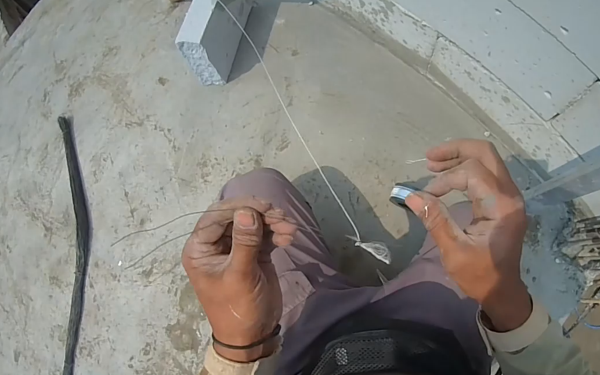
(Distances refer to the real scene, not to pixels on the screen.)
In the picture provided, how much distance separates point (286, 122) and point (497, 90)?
0.513m

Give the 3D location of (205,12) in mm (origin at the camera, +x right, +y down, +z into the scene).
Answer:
(-246, -437, 796)

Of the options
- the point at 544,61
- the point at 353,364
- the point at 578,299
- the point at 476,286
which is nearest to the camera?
the point at 476,286

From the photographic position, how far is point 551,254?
2.376ft

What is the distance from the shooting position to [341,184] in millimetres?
844

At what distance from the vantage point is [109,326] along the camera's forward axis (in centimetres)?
86.7

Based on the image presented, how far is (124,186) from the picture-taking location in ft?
3.112

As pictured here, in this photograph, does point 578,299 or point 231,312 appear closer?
point 231,312

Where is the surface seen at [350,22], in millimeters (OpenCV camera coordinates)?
(127, -472, 934)

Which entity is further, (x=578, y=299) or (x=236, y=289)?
(x=578, y=299)

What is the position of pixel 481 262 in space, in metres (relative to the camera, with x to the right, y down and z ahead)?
(0.137, 0.055, 0.242)

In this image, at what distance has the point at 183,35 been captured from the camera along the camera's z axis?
789 mm

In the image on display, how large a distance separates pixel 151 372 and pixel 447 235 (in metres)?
0.899

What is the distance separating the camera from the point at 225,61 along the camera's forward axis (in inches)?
36.18

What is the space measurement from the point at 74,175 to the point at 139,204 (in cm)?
29.6

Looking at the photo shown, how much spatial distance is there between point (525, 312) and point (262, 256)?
24.8cm

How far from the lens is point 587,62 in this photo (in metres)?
0.400

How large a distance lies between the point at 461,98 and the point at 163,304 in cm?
93.0

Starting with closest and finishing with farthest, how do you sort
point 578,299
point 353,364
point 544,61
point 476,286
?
point 476,286 < point 353,364 < point 544,61 < point 578,299

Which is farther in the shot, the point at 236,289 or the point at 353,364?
the point at 353,364

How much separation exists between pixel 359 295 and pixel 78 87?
1204 millimetres

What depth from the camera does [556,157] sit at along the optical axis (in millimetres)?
647

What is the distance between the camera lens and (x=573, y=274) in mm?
701
